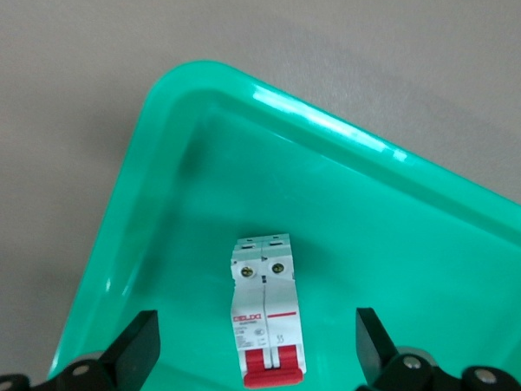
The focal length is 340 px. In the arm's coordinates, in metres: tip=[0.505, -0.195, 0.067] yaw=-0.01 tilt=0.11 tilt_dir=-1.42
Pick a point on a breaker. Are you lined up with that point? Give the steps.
Breaker: at (267, 310)
Going straight down, the gripper lands at: (257, 304)
Offset right in the picture: about 0.004 m
Offset up in the picture: about -0.002 m
Picture right, in the arm's axes = (cos(yaw), sin(yaw)) = (cos(-0.01), sin(-0.01)) = (1.000, -0.010)
Picture up, in the arm's axes = (-sin(yaw), cos(yaw)) = (0.010, 1.000)
Move = offset right * picture right + offset up * picture up = 0.004 * (1.000, -0.010) + (-0.002) * (0.010, 1.000) = (0.004, -0.002) m
Target = tip + move = (0.505, -0.195) + (0.004, -0.002) = (0.509, -0.197) m
Length of the move = sqrt(0.004^2 + (-0.002)^2) = 0.004 m
Lined up (within 0.02 m)? 0.004 < 0.02, so yes
